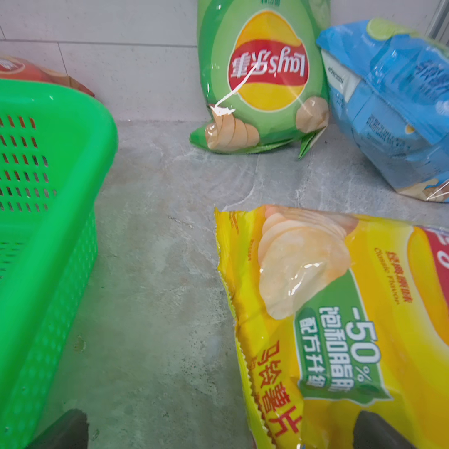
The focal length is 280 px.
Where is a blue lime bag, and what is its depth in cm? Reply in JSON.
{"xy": [419, 106], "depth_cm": 21.1}
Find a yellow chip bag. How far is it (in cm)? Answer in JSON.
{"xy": [403, 320], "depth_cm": 12.3}
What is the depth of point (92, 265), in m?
0.219
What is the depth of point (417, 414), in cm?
10.8
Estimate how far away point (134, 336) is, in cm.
18.9
